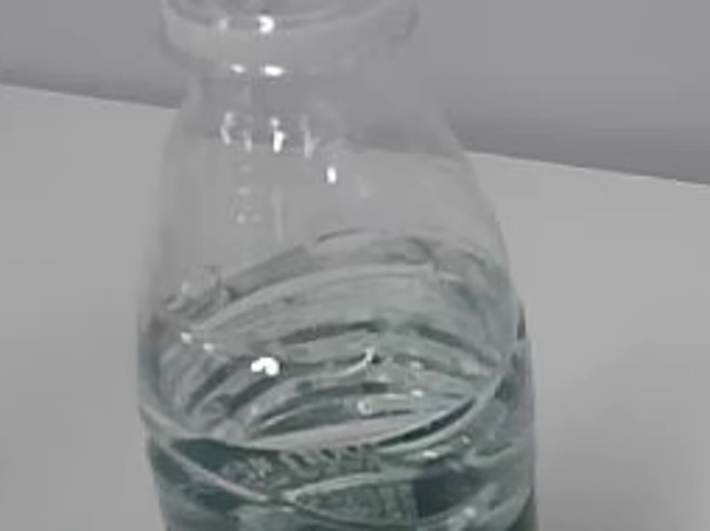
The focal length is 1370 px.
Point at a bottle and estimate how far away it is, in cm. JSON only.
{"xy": [345, 434], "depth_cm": 19.6}
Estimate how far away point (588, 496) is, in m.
0.346
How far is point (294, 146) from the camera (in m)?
0.187
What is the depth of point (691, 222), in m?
0.461
